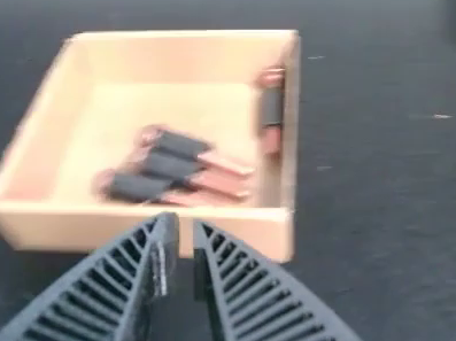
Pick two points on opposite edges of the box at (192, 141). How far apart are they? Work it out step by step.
Real size ≈ 16.6 cm
Endpoints: (14, 134), (295, 146)
Apparent size = √((295 - 14)² + (146 - 134)²) = 281 px
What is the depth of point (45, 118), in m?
0.331
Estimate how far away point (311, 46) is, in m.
0.405
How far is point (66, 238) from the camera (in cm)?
28.0
